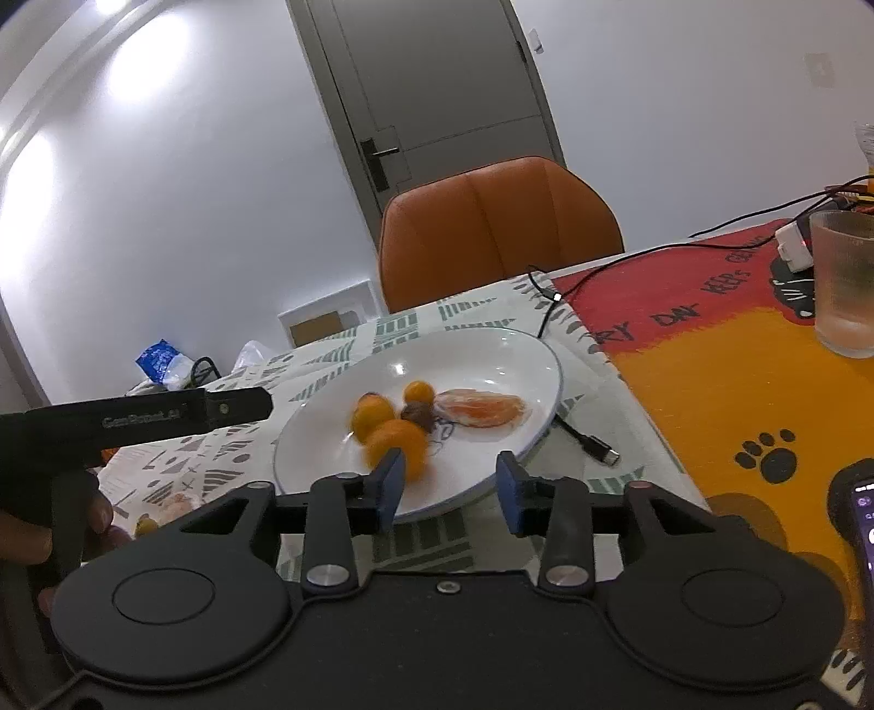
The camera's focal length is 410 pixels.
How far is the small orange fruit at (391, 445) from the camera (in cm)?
25.3
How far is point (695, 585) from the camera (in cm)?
4.8
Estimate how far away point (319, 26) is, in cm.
123.1
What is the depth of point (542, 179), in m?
0.753
